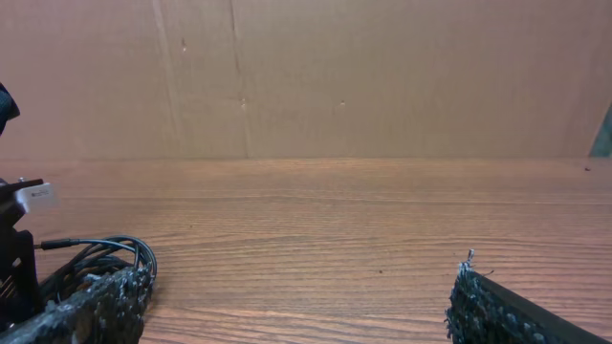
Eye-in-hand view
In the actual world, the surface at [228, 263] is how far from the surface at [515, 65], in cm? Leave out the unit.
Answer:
57.0
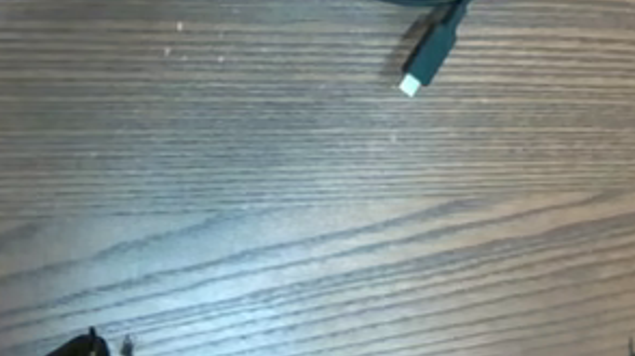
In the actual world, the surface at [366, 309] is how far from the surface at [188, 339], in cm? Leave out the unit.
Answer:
8.1
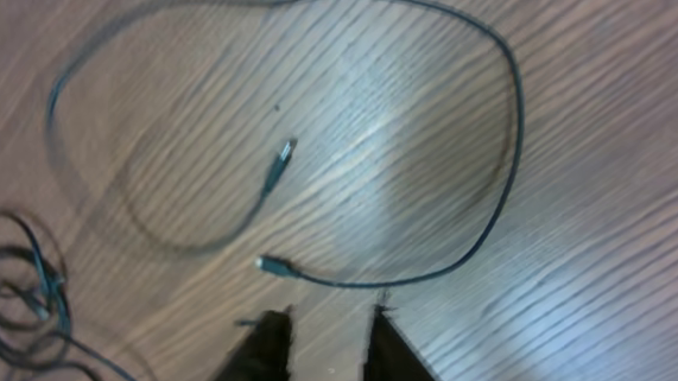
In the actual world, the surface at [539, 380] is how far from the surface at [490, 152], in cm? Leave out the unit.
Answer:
19.0
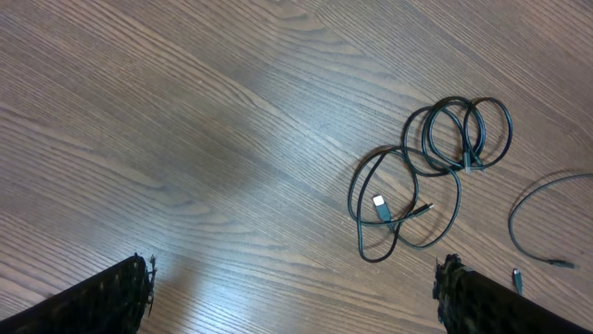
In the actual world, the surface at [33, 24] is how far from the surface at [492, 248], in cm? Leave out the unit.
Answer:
69.7
